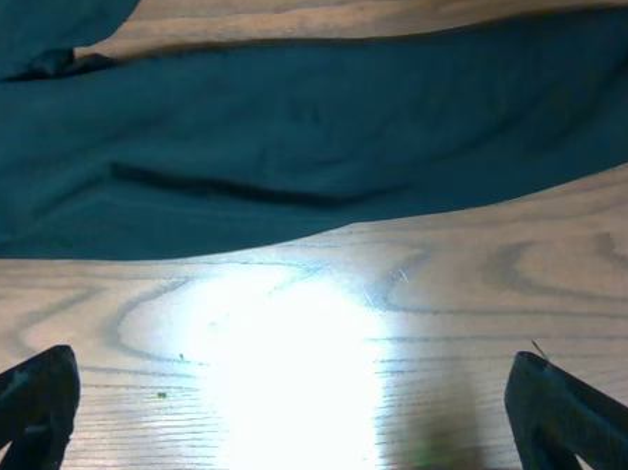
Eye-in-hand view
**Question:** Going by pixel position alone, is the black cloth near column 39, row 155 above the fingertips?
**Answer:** Yes.

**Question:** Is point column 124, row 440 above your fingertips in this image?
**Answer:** No.

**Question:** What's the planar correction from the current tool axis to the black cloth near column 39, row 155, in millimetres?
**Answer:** The alignment correction needed for the black cloth near column 39, row 155 in the gripper's own frame is 212 millimetres left and 37 millimetres down.

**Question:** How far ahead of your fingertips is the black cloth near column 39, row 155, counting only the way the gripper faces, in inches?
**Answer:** The approach-axis offset between the TCP and the black cloth near column 39, row 155 is 11.4 inches.

